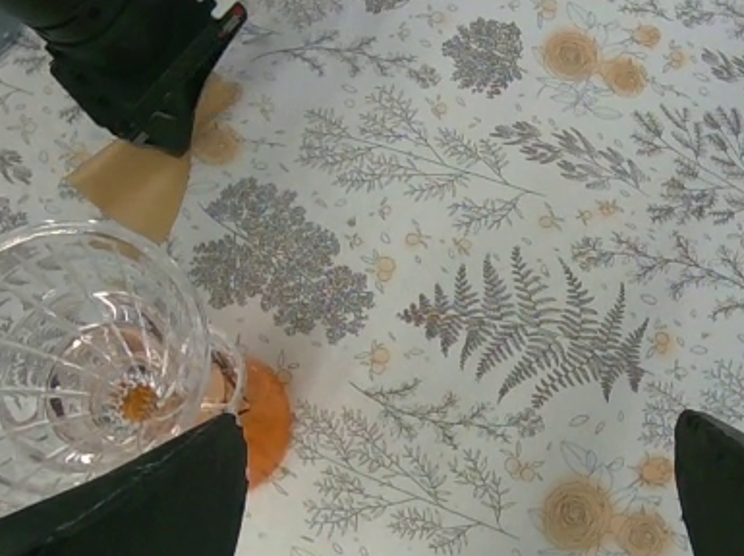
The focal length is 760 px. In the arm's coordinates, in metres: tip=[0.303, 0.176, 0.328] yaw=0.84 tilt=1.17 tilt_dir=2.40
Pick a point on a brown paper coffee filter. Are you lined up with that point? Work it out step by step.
Brown paper coffee filter: pixel (138, 184)
Spot straight below the gripper: (454, 525)
Gap right in the image ≈ -0.192 m
Gap up in the image ≈ 0.200 m
Image right, in the arm's axes = (cos(yaw), sin(yaw)) = (cos(0.84), sin(0.84)) = (0.667, 0.745)
Image up, in the arm's axes = (-sin(yaw), cos(yaw)) = (-0.745, 0.667)
Move = gap right * image right + gap up * image up = -0.192 * (0.667, 0.745) + 0.200 * (-0.745, 0.667) = (-0.277, -0.010) m
New position = tip + move = (0.303, 0.176) + (-0.277, -0.010) = (0.026, 0.166) m
Length of the move = sqrt((-0.277)^2 + (-0.010)^2) = 0.277 m
Lined up (within 0.02 m)? 0.277 >= 0.02, so no
